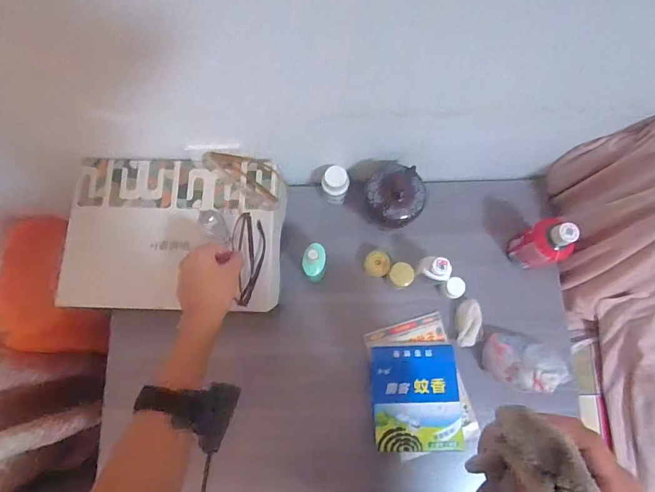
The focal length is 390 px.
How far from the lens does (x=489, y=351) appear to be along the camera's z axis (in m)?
0.649

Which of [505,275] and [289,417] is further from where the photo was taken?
[505,275]

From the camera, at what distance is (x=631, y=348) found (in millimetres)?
783

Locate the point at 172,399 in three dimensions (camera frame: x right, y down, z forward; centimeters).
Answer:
(-15.3, 15.1, 38.8)

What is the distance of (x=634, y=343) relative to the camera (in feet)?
2.560

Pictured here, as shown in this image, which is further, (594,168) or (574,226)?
(594,168)

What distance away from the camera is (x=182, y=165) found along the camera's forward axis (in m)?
0.623

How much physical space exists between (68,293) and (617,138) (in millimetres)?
889

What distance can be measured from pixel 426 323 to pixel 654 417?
19.30 inches

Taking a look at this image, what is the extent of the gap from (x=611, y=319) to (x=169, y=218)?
2.865 feet

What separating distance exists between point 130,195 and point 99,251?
3.84 inches

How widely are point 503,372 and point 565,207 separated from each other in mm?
324

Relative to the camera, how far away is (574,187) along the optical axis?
70.0cm

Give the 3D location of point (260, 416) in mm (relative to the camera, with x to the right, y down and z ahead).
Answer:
(-116, 295, 679)

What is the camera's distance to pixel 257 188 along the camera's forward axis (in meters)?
0.616

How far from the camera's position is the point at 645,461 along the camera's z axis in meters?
0.757

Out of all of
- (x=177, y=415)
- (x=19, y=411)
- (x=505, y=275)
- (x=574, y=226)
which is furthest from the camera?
(x=19, y=411)

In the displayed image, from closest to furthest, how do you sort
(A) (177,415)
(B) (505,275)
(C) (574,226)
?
(A) (177,415), (C) (574,226), (B) (505,275)

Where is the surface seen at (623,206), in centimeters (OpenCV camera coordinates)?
(47.4, -6.4, 62.9)

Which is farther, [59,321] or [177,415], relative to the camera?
[59,321]

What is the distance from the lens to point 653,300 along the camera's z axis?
0.760 meters

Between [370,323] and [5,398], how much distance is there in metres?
0.769

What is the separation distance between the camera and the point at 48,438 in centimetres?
75.1
